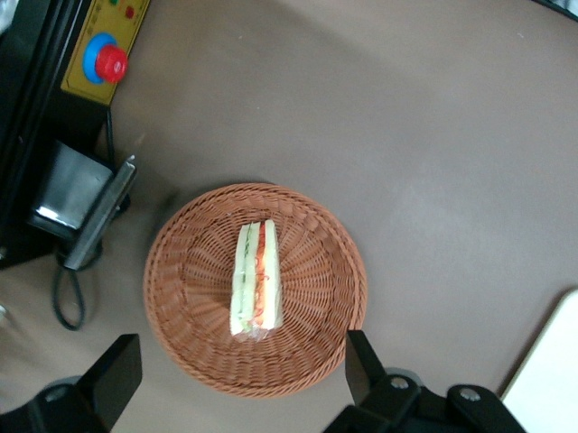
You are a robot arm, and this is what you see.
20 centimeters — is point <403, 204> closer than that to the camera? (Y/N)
N
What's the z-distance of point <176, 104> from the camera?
about 47.7 centimeters
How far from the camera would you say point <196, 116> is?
about 47.9 centimeters
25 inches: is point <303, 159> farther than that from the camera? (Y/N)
N
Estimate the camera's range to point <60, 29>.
about 35.1 centimeters
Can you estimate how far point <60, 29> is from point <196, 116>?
about 17.2 centimeters
